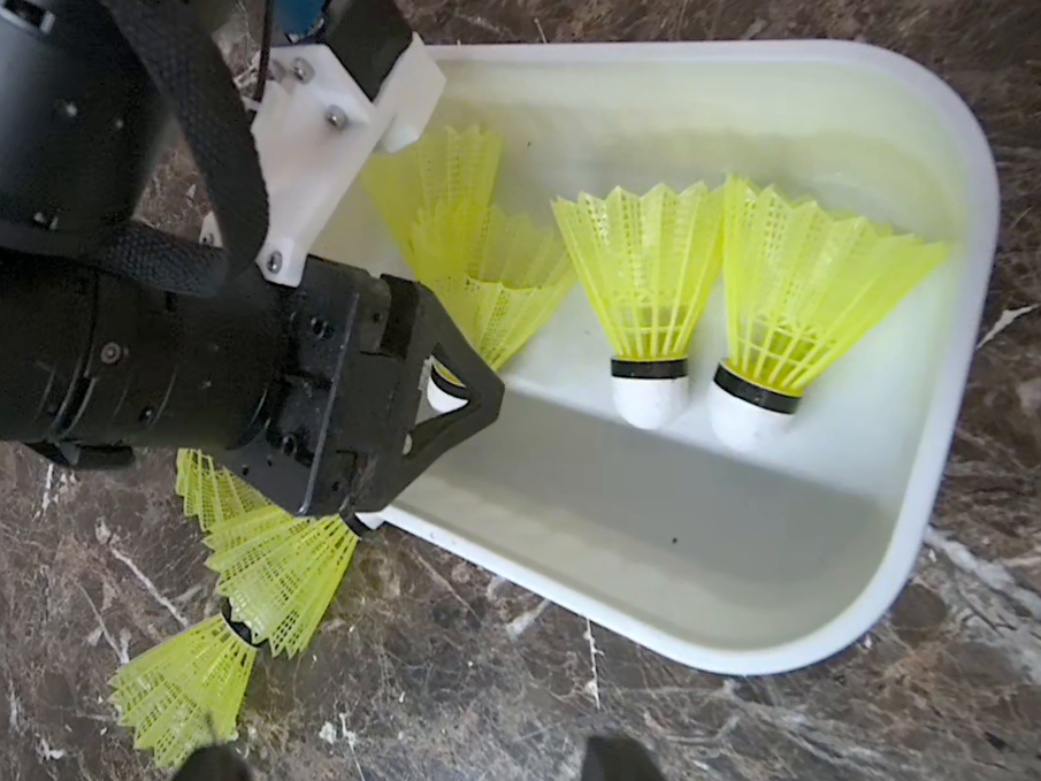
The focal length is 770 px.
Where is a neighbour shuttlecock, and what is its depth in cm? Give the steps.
Location: (283, 557)
Edges: (208, 533), (331, 597)
Apparent size = sqrt((331 - 208)^2 + (597 - 533)^2) = 139 px
Real size: about 5.9 cm
Distance = focal length * real size / apparent size = 770 * 5.9 / 139 = 32.7 cm
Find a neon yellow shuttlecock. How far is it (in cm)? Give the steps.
Location: (643, 245)
Edges: (636, 195), (684, 405)
Apparent size = sqrt((684 - 636)^2 + (405 - 195)^2) = 215 px
Real size: about 6.9 cm
Distance = focal length * real size / apparent size = 770 * 6.9 / 215 = 24.7 cm
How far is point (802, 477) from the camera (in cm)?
25.4
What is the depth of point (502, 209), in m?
0.33
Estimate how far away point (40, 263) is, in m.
0.17
